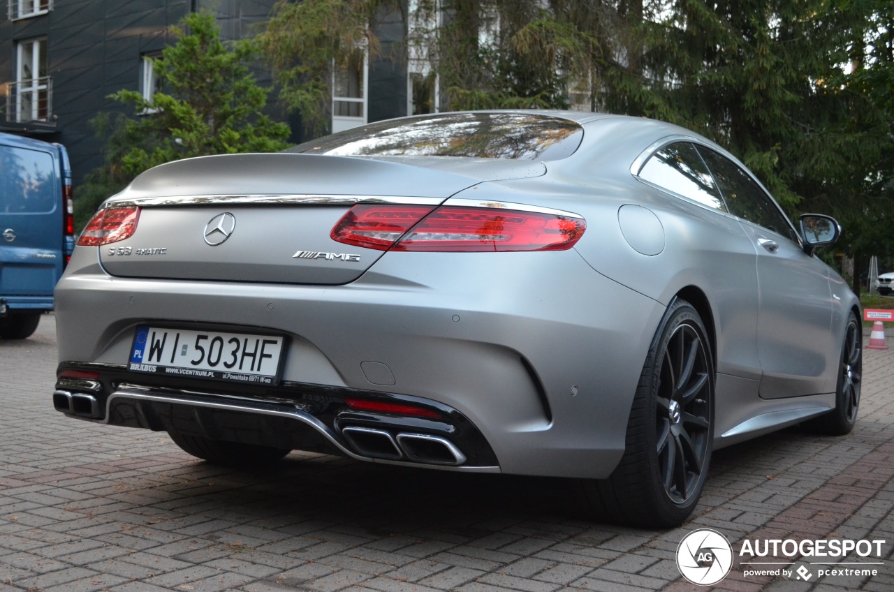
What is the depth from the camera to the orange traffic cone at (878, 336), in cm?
1367.2
